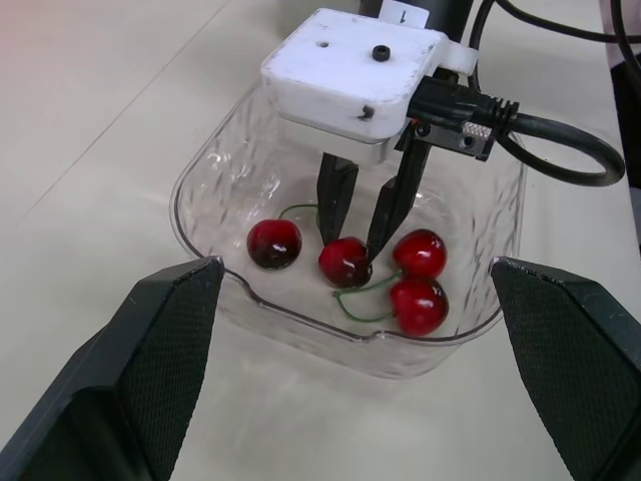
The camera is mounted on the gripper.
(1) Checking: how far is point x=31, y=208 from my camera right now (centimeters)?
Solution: Looks like 25.3cm.
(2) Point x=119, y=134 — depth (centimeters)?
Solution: 29.4cm.
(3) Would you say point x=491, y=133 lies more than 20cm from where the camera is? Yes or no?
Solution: no
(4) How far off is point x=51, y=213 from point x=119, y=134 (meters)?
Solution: It comes to 0.078m.
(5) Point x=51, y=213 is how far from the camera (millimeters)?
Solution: 252mm from the camera.
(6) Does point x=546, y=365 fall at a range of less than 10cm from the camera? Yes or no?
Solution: yes
